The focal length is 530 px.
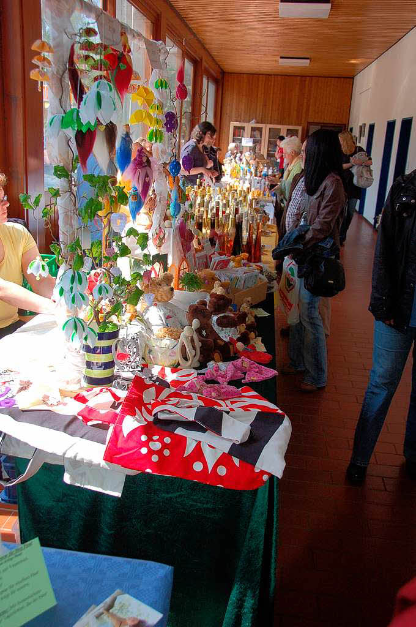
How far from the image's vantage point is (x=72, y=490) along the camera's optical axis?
1.49 m

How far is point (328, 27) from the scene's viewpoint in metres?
7.96

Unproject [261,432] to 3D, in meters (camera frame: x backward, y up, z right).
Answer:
(-1.37, -0.31, 0.14)

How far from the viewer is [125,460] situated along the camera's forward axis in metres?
1.32

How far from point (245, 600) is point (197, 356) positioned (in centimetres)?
79

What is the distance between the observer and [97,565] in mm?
1124

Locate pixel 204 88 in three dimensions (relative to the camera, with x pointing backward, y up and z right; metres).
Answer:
(-12.13, 5.13, -0.08)

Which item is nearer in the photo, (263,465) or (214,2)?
(263,465)

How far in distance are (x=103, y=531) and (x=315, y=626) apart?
2.76 feet

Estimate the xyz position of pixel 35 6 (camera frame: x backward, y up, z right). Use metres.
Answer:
(-3.11, 1.79, -1.01)

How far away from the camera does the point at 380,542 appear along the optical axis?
2223mm

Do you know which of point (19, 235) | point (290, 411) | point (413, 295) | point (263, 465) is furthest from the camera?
point (290, 411)

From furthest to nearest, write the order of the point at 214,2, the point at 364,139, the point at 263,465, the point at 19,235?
the point at 364,139
the point at 214,2
the point at 19,235
the point at 263,465

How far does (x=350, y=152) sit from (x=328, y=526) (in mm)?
5799

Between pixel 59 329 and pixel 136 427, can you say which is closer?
pixel 136 427

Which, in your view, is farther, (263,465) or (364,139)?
(364,139)

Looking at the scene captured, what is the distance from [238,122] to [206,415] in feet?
50.2

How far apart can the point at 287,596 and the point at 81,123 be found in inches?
67.3

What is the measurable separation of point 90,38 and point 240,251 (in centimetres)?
251

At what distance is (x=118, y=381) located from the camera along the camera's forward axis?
162cm

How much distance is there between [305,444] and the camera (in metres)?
2.93

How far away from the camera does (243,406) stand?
1471mm

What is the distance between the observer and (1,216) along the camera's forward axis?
87.6 inches
